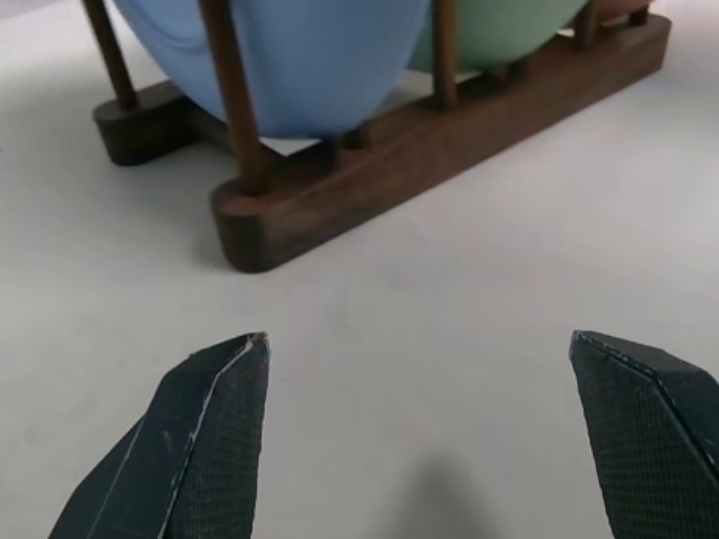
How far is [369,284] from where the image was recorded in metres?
0.173

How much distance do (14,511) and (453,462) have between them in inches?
3.47

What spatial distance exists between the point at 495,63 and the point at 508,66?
0.035 feet

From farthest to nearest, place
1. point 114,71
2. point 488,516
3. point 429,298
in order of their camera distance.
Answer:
point 114,71 → point 429,298 → point 488,516

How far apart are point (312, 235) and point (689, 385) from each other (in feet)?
0.420

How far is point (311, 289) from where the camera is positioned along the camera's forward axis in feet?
0.570

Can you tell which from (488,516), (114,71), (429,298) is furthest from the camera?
(114,71)

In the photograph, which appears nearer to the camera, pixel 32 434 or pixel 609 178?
pixel 32 434

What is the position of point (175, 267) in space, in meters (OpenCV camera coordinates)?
(-0.055, 0.000, 0.187)

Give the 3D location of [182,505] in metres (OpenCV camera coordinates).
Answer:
(-0.018, 0.024, 0.062)

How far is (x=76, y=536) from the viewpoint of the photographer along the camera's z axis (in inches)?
2.34

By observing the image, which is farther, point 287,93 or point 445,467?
point 287,93

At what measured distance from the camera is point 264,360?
11.2cm

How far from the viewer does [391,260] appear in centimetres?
18.1

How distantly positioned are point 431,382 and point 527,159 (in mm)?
111

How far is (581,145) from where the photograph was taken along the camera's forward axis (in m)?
0.226

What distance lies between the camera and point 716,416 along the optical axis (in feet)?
0.226

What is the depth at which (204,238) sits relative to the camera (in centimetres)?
19.9

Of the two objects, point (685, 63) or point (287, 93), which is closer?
point (287, 93)

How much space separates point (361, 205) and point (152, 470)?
14.0 centimetres

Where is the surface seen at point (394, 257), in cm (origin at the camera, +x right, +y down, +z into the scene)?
(1.0, -0.3, 18.2)

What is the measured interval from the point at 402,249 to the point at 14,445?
0.111 m

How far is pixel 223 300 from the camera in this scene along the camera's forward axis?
17.3 centimetres
